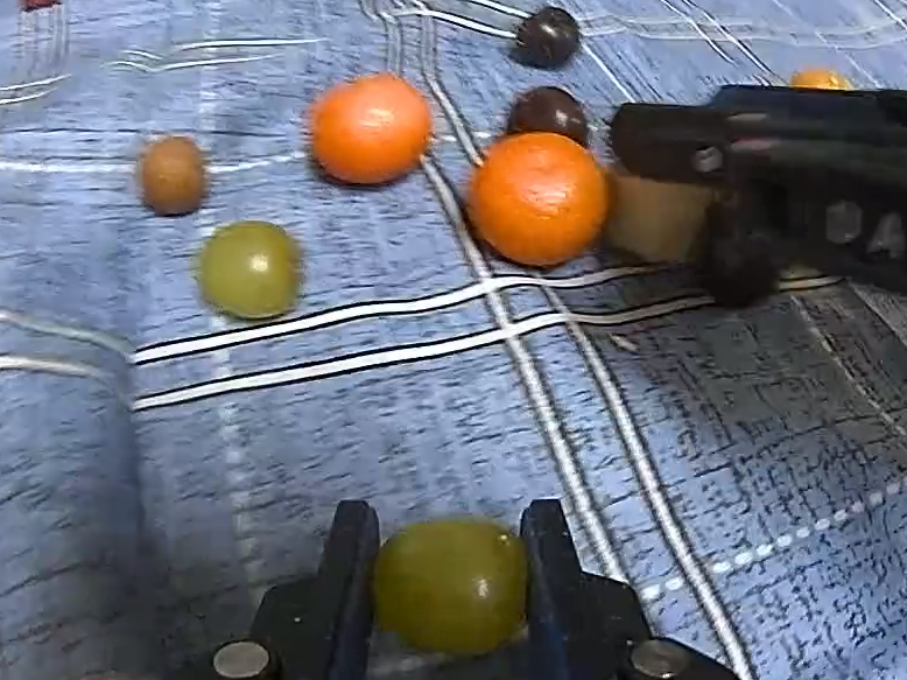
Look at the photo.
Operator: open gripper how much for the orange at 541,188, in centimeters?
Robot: 3.5 cm
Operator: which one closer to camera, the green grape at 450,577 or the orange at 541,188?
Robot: The green grape
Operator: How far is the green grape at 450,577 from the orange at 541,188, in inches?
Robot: 4.0 in
